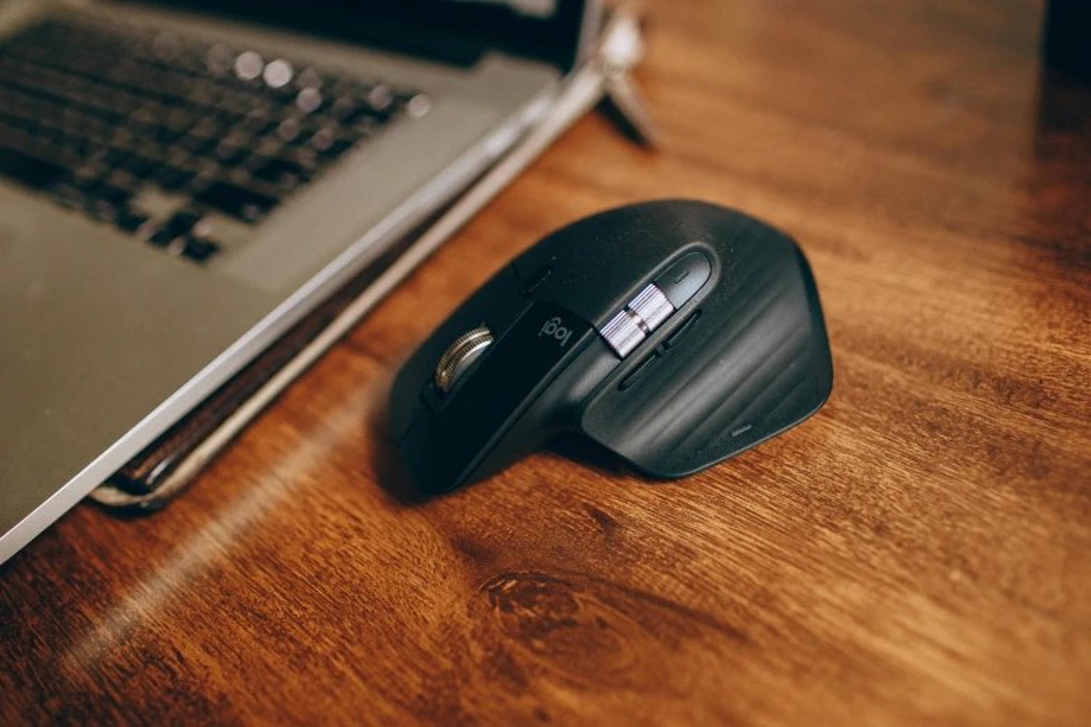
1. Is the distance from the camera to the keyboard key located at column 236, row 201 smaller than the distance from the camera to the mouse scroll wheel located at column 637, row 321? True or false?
false
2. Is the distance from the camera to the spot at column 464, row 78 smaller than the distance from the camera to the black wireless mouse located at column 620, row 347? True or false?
false
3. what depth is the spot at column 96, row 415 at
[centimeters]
roughly 24.9 centimeters
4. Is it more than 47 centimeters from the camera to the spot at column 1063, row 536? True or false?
false
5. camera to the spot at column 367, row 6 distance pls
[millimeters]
roughly 383 millimeters
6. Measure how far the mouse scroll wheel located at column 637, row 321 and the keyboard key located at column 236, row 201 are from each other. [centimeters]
roughly 16.0 centimeters
